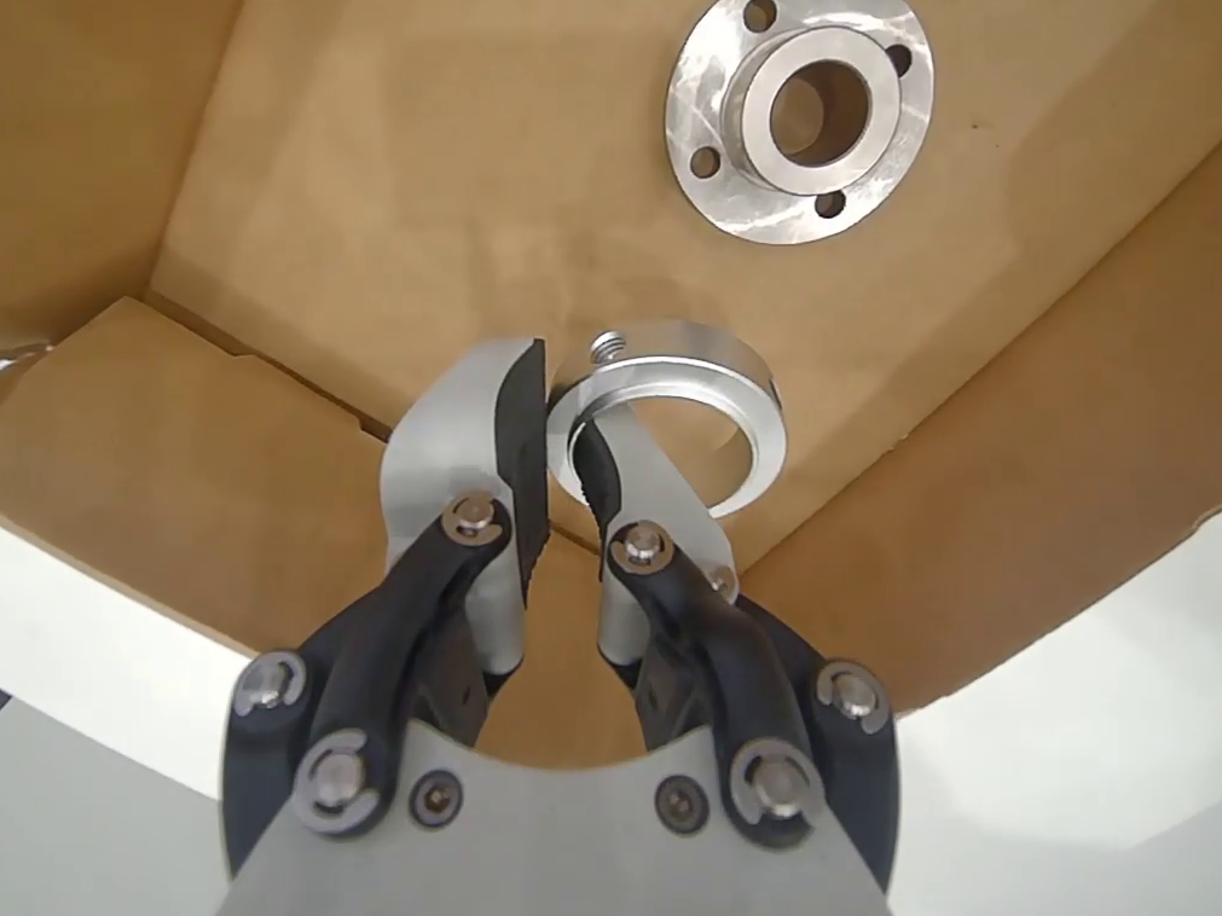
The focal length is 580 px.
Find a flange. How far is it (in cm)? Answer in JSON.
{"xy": [799, 63], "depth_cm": 10.5}
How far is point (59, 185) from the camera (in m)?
0.123
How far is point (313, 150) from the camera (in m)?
0.141
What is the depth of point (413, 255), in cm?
15.1
